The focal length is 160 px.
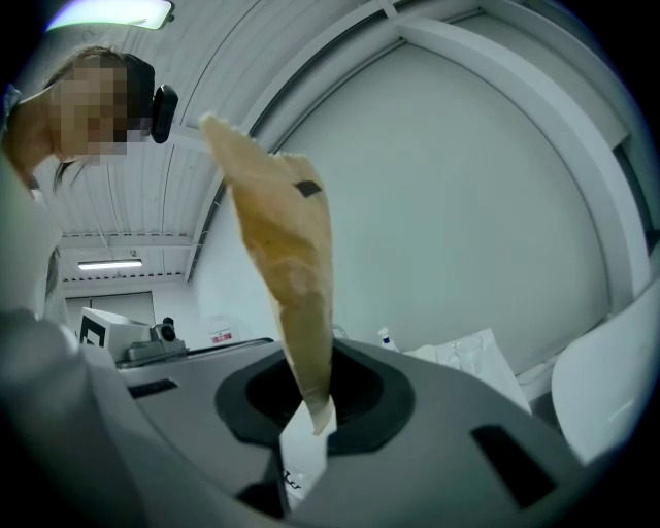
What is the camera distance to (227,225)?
146.1 centimetres

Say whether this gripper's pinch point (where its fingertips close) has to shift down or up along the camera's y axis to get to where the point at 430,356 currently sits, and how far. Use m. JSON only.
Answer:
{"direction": "down", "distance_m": 0.248}

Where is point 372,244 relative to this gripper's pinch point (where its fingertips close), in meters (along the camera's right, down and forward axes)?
(0.221, -0.138, 0.624)

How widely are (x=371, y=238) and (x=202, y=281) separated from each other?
9.193 ft

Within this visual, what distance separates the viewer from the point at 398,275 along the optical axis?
66.4cm

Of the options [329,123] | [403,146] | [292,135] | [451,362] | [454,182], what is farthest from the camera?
[292,135]

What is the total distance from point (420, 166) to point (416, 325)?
0.720m

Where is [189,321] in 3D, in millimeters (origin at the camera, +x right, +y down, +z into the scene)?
(-2848, 1204, 2439)

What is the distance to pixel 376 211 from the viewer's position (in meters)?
0.711

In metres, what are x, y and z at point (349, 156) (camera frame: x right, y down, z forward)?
(0.117, -0.605, 0.781)

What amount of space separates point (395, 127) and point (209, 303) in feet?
9.552

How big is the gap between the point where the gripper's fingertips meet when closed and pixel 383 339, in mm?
478

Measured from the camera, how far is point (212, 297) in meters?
1.893

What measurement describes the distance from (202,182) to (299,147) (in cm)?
125.8

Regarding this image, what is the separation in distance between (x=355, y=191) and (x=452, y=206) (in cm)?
46.8

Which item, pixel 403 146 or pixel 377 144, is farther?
pixel 377 144

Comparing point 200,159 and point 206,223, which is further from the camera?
point 206,223

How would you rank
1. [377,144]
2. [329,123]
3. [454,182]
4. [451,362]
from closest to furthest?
1. [451,362]
2. [454,182]
3. [377,144]
4. [329,123]

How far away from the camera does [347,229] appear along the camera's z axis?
807 millimetres

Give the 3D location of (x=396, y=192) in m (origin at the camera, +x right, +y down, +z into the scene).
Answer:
(0.316, -0.326, 0.653)

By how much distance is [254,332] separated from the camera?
123.7 cm

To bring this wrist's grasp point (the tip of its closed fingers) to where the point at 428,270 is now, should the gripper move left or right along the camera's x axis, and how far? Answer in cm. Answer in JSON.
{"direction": "right", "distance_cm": 43.0}

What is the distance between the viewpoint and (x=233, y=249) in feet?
4.484

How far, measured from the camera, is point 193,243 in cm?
197.0

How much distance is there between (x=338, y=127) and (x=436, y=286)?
3.492 feet

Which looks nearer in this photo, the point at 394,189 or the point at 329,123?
the point at 394,189

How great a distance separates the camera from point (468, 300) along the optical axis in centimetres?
49.5
